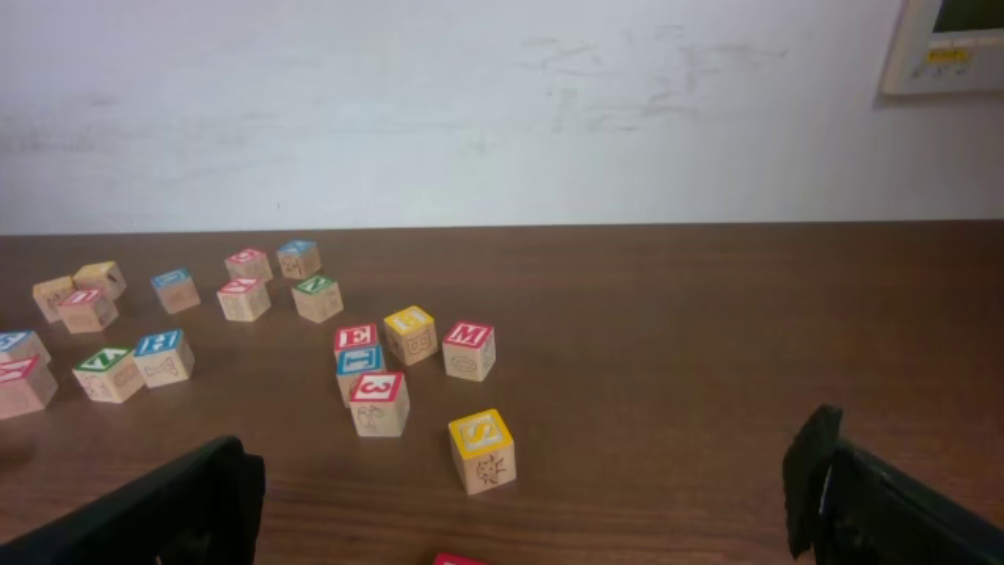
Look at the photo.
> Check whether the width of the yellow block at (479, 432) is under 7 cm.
yes
